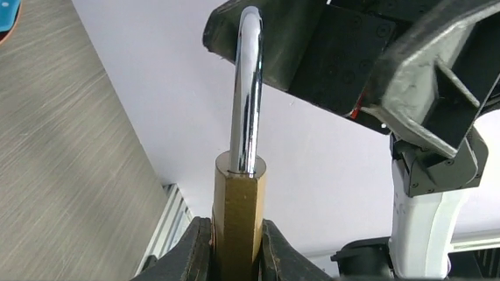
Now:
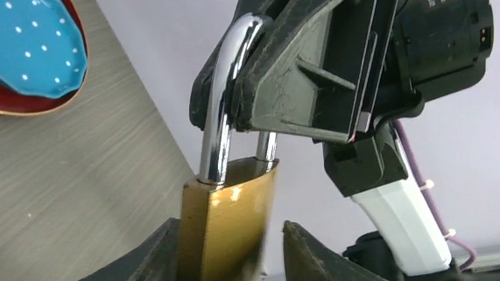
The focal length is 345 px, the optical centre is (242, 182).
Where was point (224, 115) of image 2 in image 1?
moved
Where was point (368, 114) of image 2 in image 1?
moved
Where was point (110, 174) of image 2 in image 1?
[50, 147]
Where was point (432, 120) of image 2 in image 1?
hidden
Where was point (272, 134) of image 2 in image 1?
moved
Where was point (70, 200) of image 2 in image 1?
out of view
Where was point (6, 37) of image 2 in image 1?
out of view
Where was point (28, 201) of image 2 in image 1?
out of view
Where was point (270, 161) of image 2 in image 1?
moved
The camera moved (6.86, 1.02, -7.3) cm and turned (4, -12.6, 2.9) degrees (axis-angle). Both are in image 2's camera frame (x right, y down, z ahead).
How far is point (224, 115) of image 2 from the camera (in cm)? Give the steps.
Match in image 1: it moved, so can't triangulate
Depth by eye ≈ 9.3 cm
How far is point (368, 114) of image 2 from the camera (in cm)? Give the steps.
Match in image 1: it moved, so can't triangulate
Depth by eye ≈ 16.2 cm
